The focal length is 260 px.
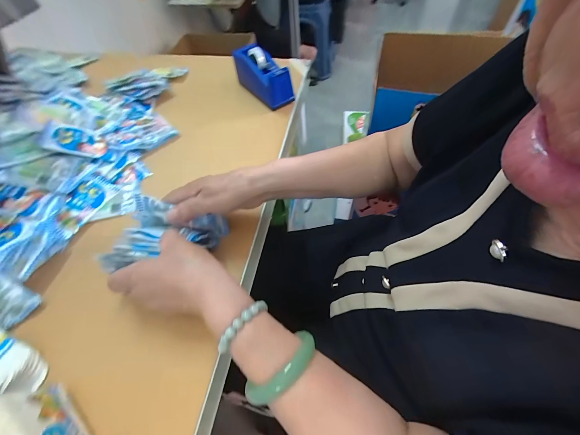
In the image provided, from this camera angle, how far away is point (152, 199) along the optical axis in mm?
325

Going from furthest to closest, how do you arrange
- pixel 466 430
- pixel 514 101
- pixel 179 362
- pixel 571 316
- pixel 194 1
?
pixel 194 1 → pixel 179 362 → pixel 514 101 → pixel 466 430 → pixel 571 316

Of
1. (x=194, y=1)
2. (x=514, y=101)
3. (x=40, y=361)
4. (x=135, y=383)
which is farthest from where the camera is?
(x=194, y=1)

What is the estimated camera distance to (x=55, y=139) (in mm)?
414

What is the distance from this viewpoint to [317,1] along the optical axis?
1.399 meters

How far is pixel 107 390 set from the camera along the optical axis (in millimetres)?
315

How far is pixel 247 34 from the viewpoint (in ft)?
4.184

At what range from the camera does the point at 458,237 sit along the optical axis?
22.8 centimetres

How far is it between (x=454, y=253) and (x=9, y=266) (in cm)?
50.8

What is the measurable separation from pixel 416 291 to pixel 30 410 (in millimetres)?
356

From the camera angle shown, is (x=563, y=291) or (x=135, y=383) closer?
(x=563, y=291)

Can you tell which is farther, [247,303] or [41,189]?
[41,189]

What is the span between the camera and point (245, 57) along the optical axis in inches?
20.84

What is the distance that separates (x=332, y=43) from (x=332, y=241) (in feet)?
5.345

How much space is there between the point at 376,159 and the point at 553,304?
267 mm

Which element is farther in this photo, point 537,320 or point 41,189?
point 41,189

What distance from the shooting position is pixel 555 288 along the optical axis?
151mm

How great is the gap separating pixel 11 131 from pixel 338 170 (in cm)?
50.6

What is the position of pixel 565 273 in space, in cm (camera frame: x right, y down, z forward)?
(16.1, 3.3, 15.1)

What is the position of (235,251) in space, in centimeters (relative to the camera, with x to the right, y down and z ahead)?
(-8.2, 5.0, 38.5)

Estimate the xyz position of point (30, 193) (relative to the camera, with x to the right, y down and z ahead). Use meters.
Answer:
(-0.381, -0.035, 0.379)

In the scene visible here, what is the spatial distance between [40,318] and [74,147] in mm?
263

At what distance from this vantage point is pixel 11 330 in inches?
12.22
